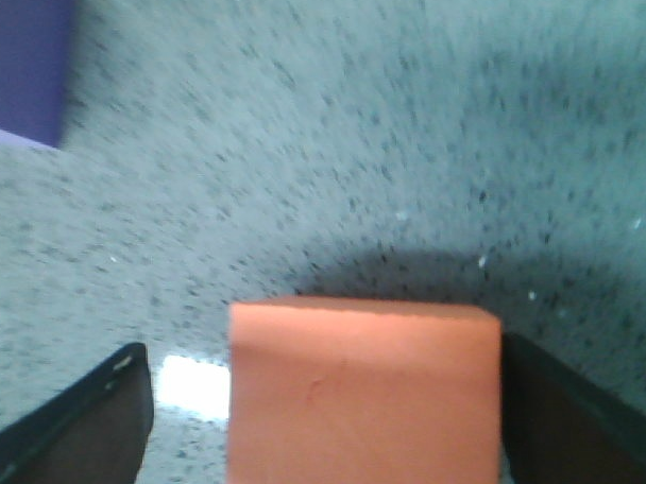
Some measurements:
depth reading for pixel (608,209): 162 mm
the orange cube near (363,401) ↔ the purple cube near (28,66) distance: 152 mm
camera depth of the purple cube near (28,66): 172 mm
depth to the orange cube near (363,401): 112 mm
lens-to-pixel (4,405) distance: 195 mm
